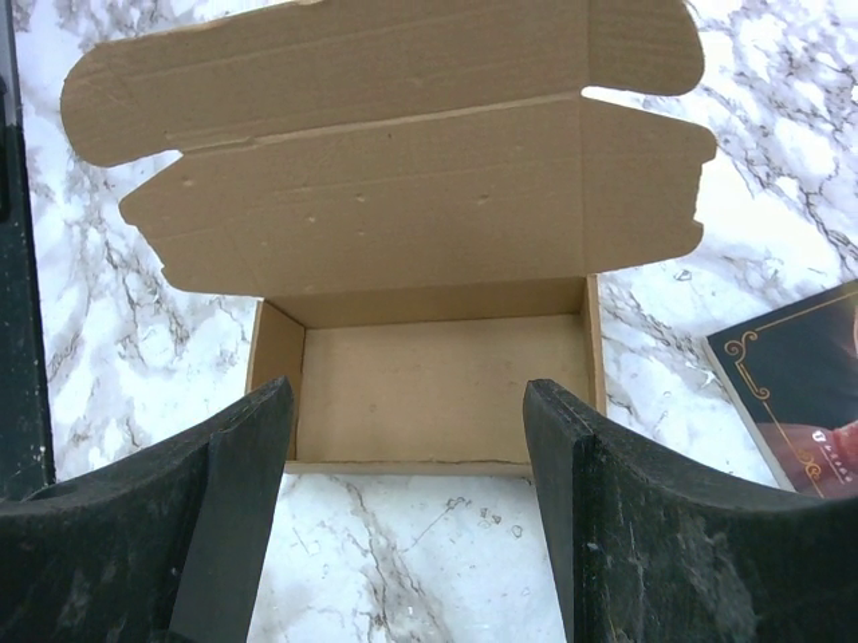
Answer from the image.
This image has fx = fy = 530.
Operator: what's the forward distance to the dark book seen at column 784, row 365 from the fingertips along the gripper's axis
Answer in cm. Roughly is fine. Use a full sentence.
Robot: In the pointing direction, the distance still to close between the jaws and the dark book seen at column 784, row 365 is 6 centimetres.
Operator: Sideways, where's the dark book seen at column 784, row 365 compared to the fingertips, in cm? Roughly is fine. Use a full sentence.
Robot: For the fingers to line up with the dark book seen at column 784, row 365, the hand should shift 18 centimetres right.
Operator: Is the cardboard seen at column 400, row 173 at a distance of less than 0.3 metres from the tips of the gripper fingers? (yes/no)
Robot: yes
